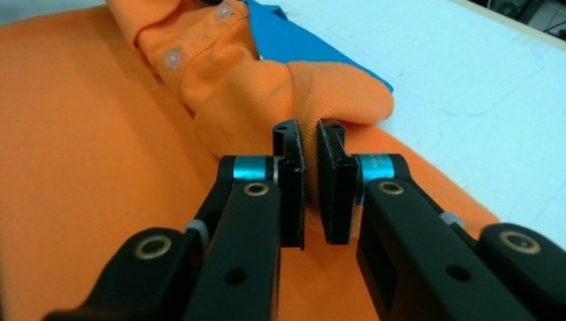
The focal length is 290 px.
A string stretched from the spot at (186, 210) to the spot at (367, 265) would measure 12.5 cm.
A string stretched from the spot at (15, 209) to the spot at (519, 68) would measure 42.9 cm.
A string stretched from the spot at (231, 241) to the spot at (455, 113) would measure 24.8 cm.
